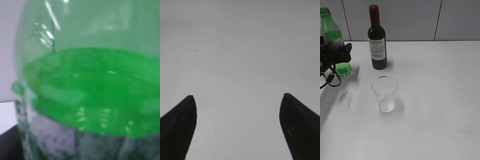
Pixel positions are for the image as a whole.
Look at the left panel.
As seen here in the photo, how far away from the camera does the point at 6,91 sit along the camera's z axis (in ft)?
1.017

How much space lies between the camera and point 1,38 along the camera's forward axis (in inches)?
10.43

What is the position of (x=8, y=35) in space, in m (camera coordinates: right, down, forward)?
(-0.112, -0.070, 0.265)

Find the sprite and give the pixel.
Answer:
(107, 93)

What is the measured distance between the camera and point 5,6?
24.3 centimetres

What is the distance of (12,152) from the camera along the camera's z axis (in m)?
0.072

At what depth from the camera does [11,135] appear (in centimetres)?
8.2

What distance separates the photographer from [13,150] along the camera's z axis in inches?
2.85

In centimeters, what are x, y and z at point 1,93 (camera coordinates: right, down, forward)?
(-14.2, 2.4, 30.9)

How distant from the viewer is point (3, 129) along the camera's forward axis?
23.3 cm

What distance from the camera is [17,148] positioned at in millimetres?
77
